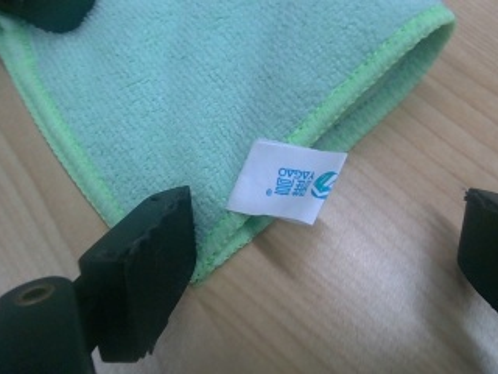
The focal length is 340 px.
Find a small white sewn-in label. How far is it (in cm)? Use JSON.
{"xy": [288, 175], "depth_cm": 8.7}
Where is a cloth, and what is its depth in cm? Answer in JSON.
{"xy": [176, 80], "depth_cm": 10.6}
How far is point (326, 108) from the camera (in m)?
0.09
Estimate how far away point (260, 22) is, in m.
0.10
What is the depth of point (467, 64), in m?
0.13
